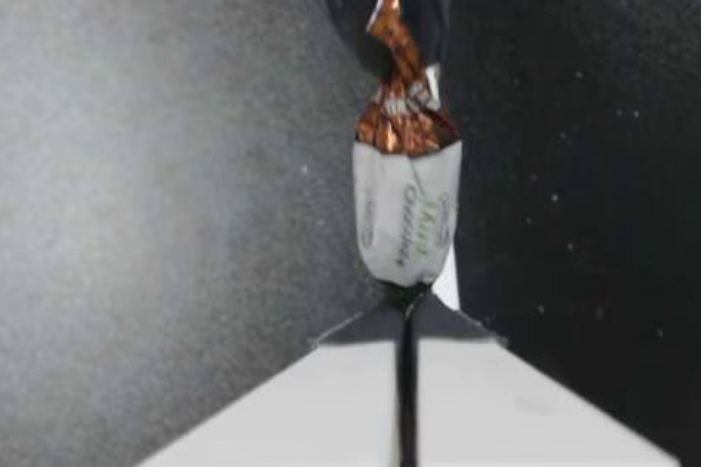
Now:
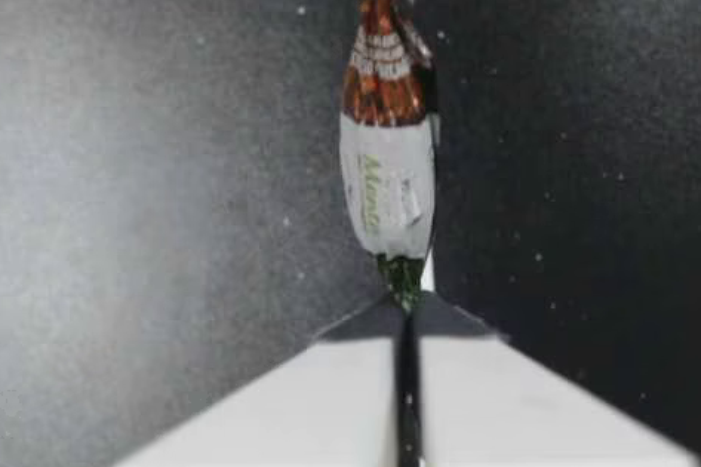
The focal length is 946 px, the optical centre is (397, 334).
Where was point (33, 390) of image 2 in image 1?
[68, 342]
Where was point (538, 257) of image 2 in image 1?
[555, 197]
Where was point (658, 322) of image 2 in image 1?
[675, 259]
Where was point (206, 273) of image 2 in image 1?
[229, 223]
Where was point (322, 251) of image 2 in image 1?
[341, 197]
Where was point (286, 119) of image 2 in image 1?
[301, 66]
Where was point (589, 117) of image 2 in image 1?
[604, 54]
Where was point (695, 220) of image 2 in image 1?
out of view
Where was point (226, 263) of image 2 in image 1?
[247, 212]
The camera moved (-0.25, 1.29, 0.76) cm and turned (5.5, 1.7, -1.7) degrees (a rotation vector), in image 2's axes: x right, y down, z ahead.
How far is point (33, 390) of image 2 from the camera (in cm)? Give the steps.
Match in image 1: (68, 342)
Lens distortion: small
With the camera's turn undone = (68, 342) rotated by (-5.5, -1.7, 1.7) degrees = (33, 423)
Parallax in y = 423 - 390 = 33 px
Pixels from centre = 423 - 334 = 89 px
Depth = (focal length · move down - pixels from centre · move ahead) / parallax = (946 · 1.29 - 89 · 0.76) / 33 = (1220.34 - 67.64) / 33 = 1152.7 / 33 = 34.9 cm
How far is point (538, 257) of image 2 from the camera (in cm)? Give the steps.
Match in image 1: (555, 197)
Lens distortion: small
With the camera's turn undone = (555, 197) rotated by (-5.5, -1.7, 1.7) degrees = (528, 293)
Parallax in y = 293 - 257 = 36 px
Pixels from centre = 293 - 334 = -41 px
Depth = (focal length · move down - pixels from centre · move ahead) / parallax = (946 · 1.29 - (-41) · 0.76) / 36 = (1220.34 - (-31.16)) / 36 = 1251.5 / 36 = 34.8 cm
